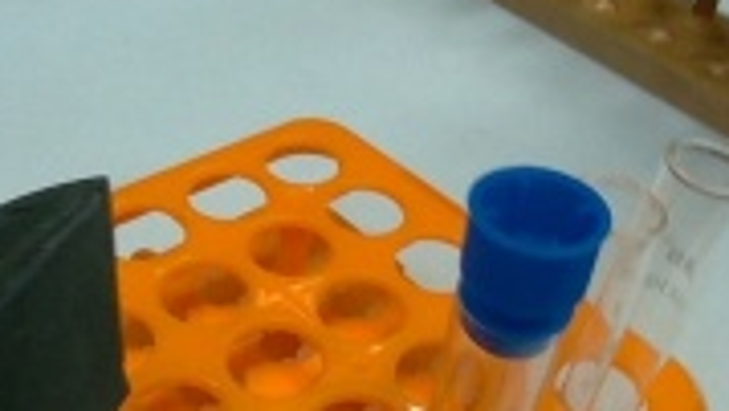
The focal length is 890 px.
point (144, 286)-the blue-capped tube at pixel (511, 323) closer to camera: The blue-capped tube at pixel (511, 323)
